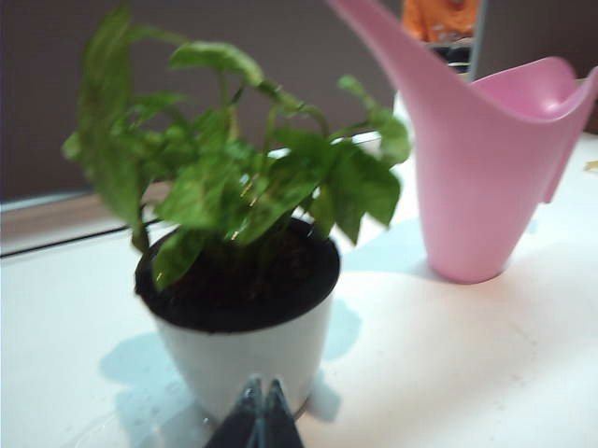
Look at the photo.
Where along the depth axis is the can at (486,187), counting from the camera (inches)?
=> I'd estimate 15.1 inches.
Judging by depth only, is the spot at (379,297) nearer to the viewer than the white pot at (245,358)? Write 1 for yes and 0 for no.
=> 0
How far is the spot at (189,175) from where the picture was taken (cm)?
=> Close to 20.4 centimeters.
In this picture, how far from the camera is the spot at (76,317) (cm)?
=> Its depth is about 42.2 centimeters.
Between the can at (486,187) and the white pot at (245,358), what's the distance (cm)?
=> Somewhere around 26.5 centimeters.
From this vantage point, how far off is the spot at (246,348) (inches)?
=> It's about 9.4 inches away.
